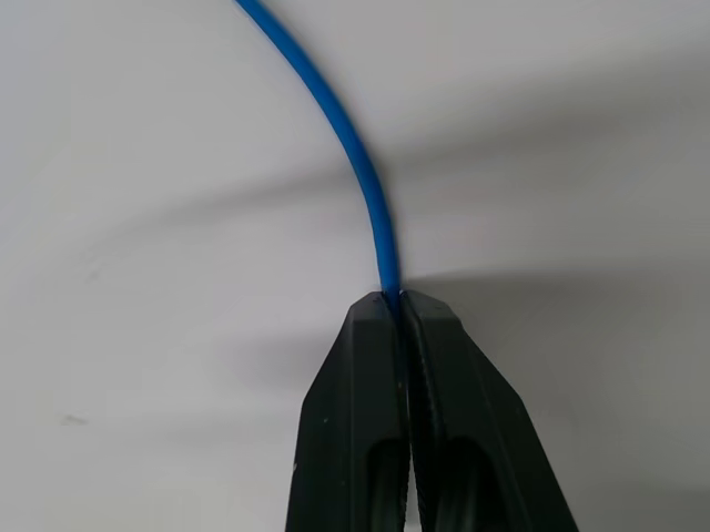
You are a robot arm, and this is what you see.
Question: Report the depth value at the surface at x=412, y=217. Measure in centimeters.
Answer: about 9.9 centimetres

Question: The surface at x=343, y=70 and the surface at x=225, y=231: distance, in centimeters?
Answer: about 4.9 centimetres

Question: Which of the surface at x=343, y=70 and the surface at x=358, y=328 is at the front, depth-wise?
Answer: the surface at x=358, y=328

Question: How far is it from the surface at x=412, y=217 over to the surface at x=272, y=22, in centimeters?
Answer: about 5.5 centimetres

